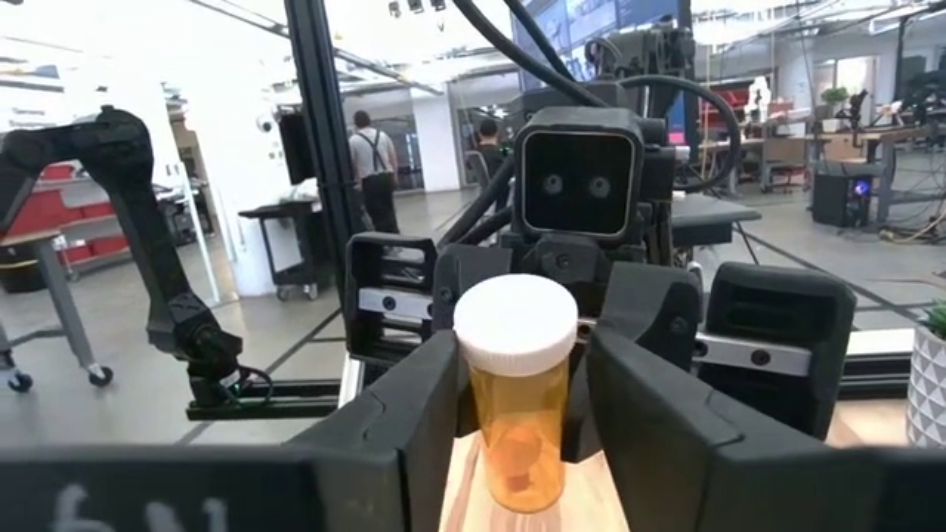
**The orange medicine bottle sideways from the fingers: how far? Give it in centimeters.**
left: 0.3cm

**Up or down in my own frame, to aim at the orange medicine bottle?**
up

